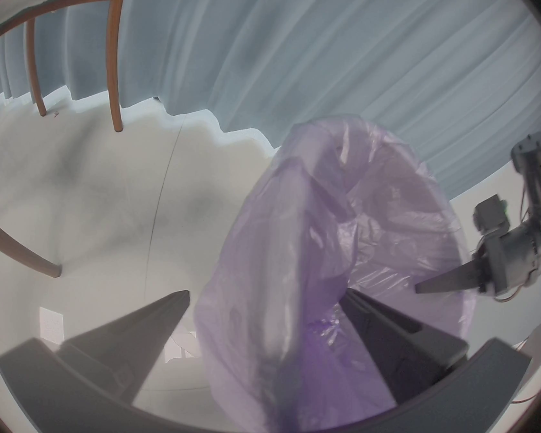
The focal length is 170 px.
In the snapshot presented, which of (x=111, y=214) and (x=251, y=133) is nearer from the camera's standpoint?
(x=111, y=214)

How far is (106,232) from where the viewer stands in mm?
268

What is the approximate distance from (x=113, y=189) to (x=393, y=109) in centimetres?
98.4

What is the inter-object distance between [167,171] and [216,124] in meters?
0.292

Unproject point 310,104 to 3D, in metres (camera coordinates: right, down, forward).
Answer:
(0.138, -0.373, 0.486)

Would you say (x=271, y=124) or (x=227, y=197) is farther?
(x=271, y=124)

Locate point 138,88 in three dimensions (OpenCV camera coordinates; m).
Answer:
(-0.406, -0.396, 0.339)

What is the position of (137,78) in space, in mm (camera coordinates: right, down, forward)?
(-388, -406, 304)

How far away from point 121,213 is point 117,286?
16.4 centimetres

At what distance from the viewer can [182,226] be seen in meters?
0.378

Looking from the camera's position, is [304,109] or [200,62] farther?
[304,109]

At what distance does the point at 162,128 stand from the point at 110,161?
203 millimetres

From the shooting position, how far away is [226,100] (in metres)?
0.470

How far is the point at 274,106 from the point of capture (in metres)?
0.543

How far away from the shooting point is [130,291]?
260 mm

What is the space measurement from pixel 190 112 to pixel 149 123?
0.147 m

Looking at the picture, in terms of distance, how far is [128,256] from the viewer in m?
0.282

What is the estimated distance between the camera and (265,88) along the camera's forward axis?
0.445m

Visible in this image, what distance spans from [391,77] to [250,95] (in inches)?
19.59

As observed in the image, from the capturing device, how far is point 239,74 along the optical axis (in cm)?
39.8

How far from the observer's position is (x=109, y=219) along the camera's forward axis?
280mm

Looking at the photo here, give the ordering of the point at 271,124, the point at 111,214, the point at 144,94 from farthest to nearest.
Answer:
1. the point at 271,124
2. the point at 144,94
3. the point at 111,214

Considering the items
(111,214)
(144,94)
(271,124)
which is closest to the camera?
(111,214)
